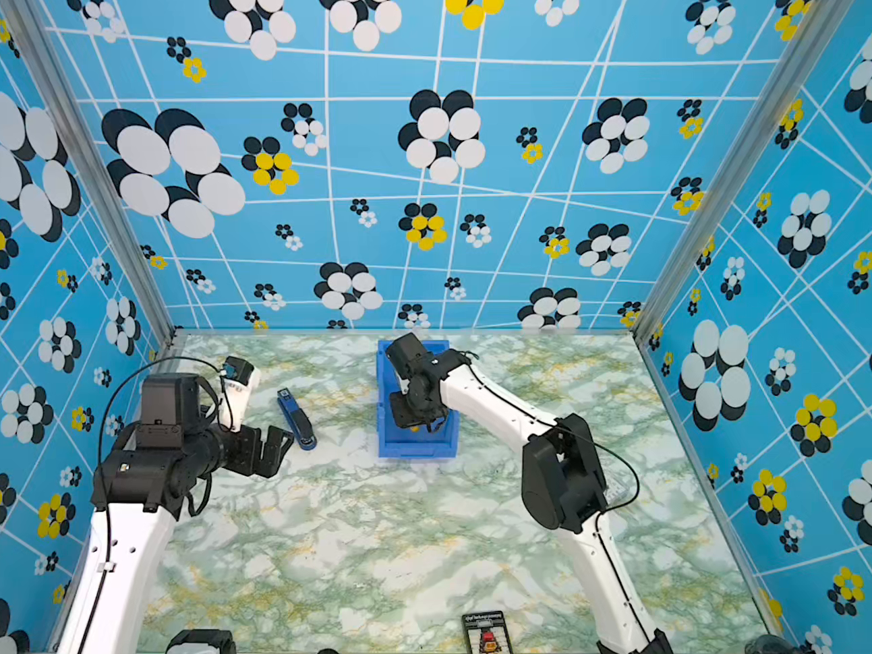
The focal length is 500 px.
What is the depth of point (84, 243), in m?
0.94
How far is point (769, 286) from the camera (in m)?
0.86
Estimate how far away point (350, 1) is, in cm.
75.6
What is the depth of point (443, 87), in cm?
84.3
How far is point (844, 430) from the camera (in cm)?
73.2
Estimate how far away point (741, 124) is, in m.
0.88
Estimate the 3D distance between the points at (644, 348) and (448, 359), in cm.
73.8
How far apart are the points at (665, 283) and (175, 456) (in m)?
1.10
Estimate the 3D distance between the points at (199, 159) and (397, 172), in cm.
37.4
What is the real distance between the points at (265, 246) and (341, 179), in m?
0.24
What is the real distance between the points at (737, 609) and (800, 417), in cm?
33.2
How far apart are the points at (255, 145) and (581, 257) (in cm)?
72.2
